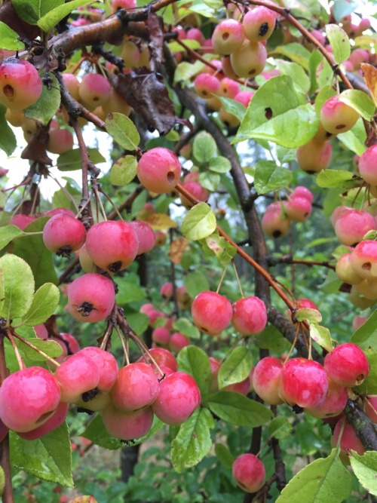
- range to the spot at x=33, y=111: 372 millimetres
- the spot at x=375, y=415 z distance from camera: 360 millimetres
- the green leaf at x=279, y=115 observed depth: 397 millimetres
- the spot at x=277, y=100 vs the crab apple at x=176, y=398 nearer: the crab apple at x=176, y=398
